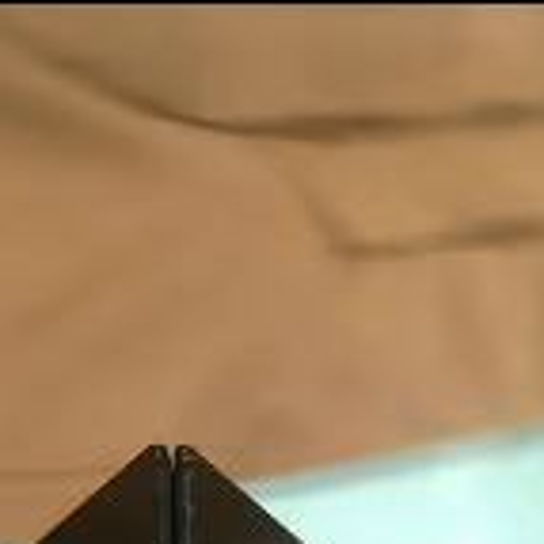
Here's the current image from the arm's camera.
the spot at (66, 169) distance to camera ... 25.3 cm
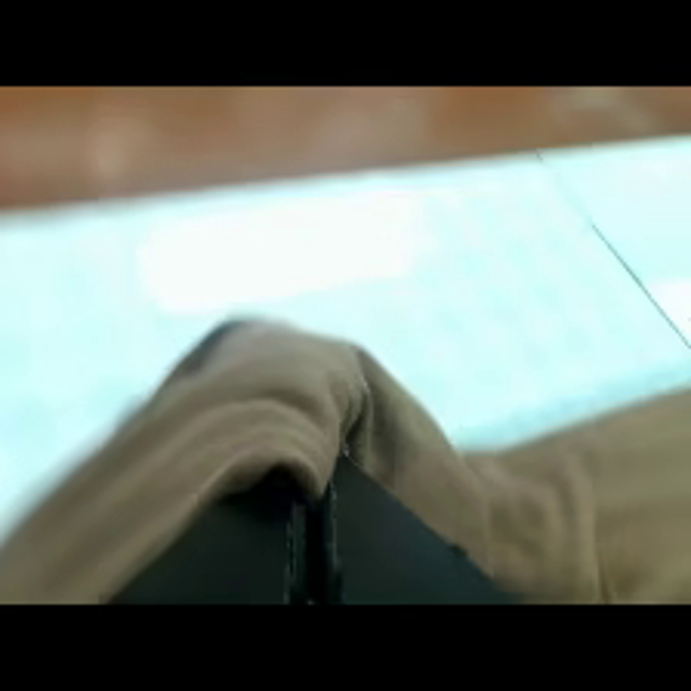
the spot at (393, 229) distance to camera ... 91.1 cm
